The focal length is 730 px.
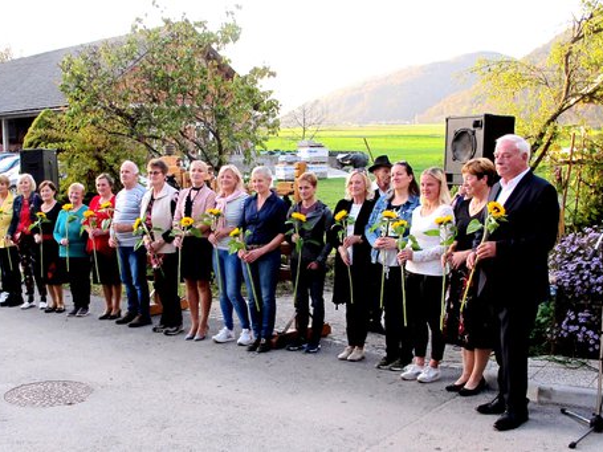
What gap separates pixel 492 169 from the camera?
6.01m

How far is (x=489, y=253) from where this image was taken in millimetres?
5296

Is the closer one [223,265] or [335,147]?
[223,265]

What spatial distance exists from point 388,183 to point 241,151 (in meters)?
8.63

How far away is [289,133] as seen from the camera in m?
19.4

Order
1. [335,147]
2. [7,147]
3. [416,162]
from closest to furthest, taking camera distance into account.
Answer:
1. [7,147]
2. [416,162]
3. [335,147]

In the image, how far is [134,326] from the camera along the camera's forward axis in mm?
8810

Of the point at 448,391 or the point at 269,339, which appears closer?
the point at 448,391

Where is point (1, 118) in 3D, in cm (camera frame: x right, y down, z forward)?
(-1708, -613, 4039)

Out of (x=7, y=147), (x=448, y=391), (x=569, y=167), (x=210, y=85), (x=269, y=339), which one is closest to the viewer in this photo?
(x=448, y=391)

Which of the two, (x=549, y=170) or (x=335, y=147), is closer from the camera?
(x=549, y=170)

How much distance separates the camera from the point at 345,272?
23.8ft

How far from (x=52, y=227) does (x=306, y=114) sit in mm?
24131

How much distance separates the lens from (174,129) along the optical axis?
14081mm

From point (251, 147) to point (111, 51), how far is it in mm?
3436

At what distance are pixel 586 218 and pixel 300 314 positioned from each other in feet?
27.4

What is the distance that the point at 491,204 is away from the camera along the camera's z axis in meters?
5.25

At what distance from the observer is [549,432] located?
17.3ft

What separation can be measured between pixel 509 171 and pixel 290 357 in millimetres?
3130

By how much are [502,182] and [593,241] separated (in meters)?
2.02

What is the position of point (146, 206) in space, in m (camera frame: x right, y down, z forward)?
(-1.83, -0.24, 8.49)

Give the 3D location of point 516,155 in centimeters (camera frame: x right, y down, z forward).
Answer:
(153, -50, 530)

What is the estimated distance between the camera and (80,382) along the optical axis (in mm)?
6617
